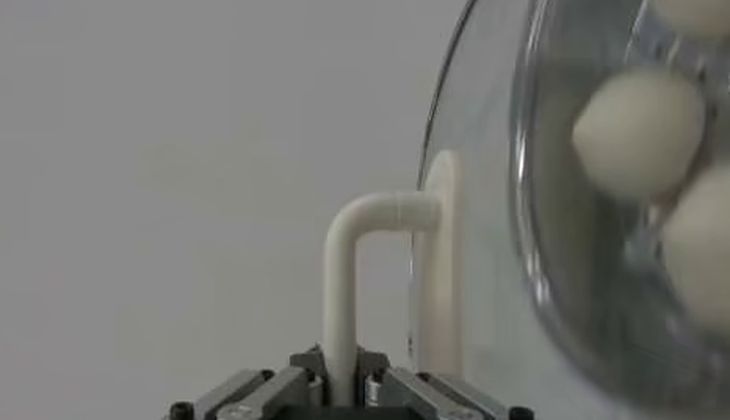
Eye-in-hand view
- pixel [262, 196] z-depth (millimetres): 557
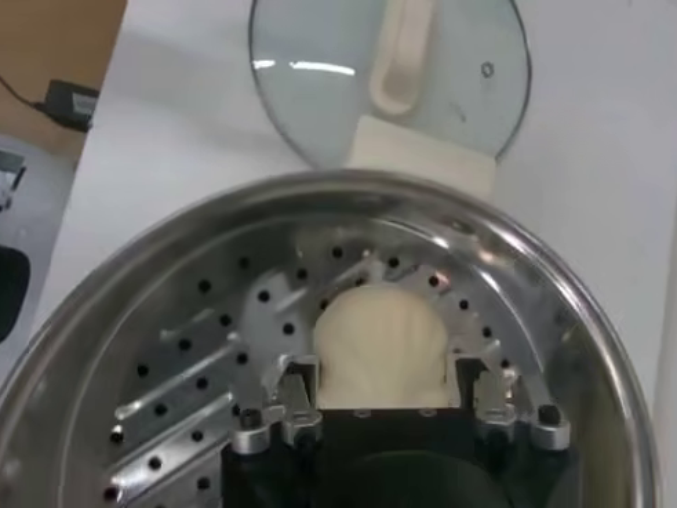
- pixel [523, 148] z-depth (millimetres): 450
